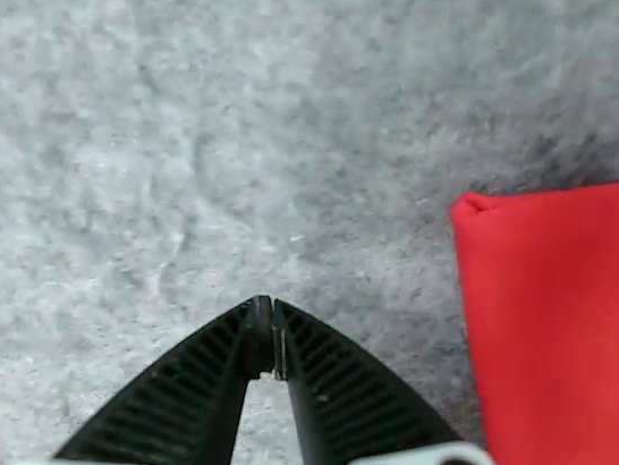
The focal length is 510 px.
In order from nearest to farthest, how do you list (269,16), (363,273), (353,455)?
(353,455) < (269,16) < (363,273)

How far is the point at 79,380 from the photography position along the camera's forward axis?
0.160 meters

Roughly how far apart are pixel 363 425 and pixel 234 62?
0.266ft

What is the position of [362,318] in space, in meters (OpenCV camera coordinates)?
(0.015, 0.025, 0.151)

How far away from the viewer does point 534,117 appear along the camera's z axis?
12.4cm

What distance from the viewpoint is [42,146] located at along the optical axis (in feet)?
0.409

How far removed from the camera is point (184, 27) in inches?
4.45

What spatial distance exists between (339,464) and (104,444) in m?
0.037

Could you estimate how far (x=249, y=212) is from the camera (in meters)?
0.134

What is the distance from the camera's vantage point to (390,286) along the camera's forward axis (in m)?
0.146

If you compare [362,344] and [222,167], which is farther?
[362,344]

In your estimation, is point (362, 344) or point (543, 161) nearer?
point (543, 161)

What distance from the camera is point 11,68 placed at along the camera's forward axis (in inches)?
4.57

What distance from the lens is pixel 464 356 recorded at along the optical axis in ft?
0.519

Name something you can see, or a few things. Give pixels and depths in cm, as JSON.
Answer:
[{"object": "red shirt", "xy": [567, 337], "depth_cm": 12.6}]

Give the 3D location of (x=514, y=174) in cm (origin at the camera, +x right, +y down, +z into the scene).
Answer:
(5.1, -1.5, 13.1)

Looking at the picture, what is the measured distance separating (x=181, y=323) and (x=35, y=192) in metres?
0.053
